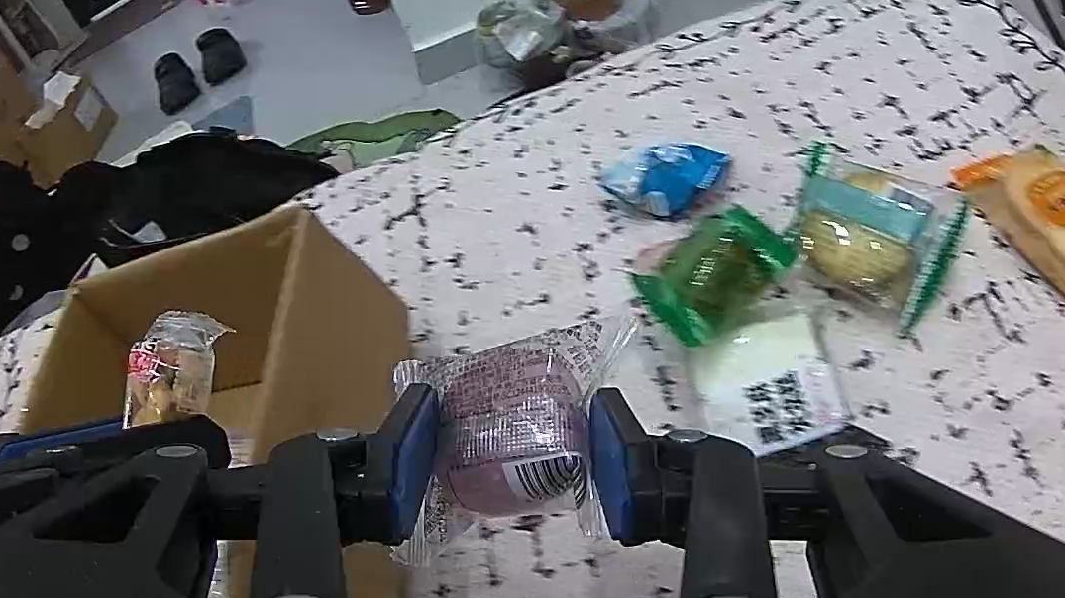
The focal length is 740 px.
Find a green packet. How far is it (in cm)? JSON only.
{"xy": [705, 283], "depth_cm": 26.5}
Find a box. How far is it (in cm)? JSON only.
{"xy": [73, 118], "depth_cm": 174.3}
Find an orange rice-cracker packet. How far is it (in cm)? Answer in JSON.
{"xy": [1041, 208], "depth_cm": 24.6}
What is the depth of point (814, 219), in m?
0.292
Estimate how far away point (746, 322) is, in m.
0.274
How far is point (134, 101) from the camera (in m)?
2.010
